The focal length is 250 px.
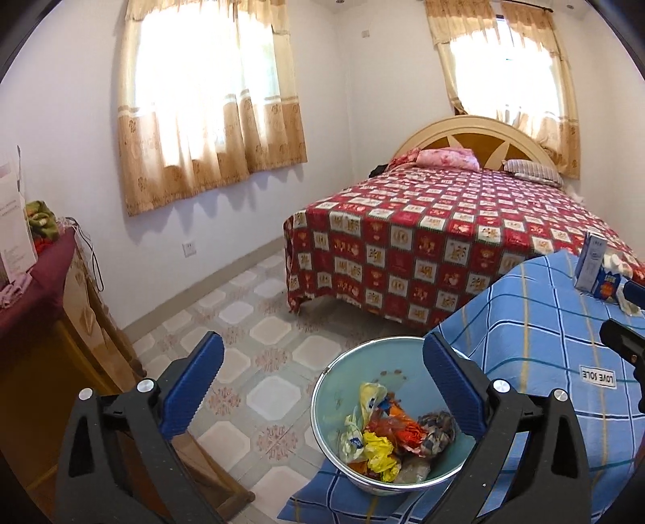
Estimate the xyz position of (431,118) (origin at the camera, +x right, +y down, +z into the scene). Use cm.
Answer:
(116.3, -157.7, 214.9)

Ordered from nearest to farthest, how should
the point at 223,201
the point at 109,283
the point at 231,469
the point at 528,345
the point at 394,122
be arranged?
the point at 528,345 < the point at 231,469 < the point at 109,283 < the point at 223,201 < the point at 394,122

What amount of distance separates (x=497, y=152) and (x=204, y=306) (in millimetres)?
2934

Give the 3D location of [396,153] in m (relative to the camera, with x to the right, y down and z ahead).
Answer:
(0.834, -1.262, 2.536)

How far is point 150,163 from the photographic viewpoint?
41.14 inches

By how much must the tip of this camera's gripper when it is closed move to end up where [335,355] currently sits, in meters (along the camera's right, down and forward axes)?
(0.058, 0.373, 0.943)

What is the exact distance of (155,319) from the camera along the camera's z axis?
131.6cm

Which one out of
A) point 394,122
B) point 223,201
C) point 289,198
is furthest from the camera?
point 394,122

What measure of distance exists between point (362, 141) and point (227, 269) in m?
2.16

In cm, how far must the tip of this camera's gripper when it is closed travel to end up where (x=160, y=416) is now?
9.2

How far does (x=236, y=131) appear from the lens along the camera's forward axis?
4.674 ft

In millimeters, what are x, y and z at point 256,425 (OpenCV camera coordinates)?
(-254, 608, 780)

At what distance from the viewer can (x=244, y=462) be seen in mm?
631

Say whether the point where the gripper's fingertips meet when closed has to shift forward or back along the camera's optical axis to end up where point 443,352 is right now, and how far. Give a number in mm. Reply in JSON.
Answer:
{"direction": "back", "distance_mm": 39}

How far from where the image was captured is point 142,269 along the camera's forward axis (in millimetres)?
1209

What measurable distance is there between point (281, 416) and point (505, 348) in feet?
2.71

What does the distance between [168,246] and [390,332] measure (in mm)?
1382

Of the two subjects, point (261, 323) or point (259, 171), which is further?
point (259, 171)

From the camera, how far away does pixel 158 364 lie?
3.406ft

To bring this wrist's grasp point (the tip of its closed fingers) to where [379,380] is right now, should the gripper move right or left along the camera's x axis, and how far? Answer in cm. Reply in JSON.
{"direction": "right", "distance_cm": 9.6}

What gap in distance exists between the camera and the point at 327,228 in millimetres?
1004

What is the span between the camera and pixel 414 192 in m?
1.17

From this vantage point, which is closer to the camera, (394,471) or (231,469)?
(394,471)

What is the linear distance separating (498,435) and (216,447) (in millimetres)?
999

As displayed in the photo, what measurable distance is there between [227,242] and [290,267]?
0.78m

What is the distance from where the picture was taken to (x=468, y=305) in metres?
0.46

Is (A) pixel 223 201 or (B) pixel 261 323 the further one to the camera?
(A) pixel 223 201
